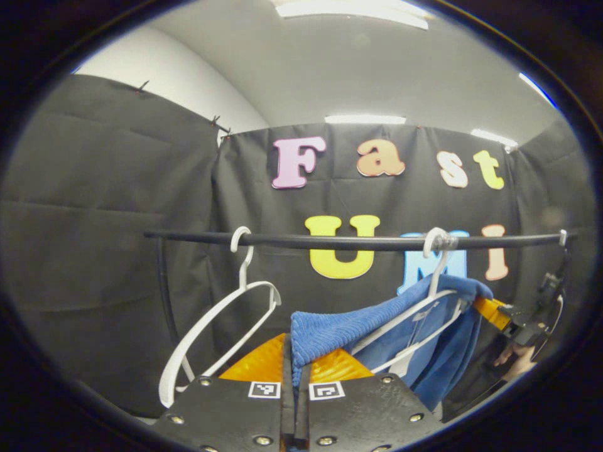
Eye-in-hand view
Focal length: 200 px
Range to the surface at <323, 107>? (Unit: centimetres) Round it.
About 198 cm.

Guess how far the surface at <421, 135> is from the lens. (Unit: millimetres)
The surface at <421, 135> sits about 822 mm away.

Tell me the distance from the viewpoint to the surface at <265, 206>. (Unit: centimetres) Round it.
Its depth is about 96 cm.

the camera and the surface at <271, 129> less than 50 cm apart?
no

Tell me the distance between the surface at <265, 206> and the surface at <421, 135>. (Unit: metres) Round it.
They're about 0.94 m apart.

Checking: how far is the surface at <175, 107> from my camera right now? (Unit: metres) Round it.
Roughly 0.75 m.

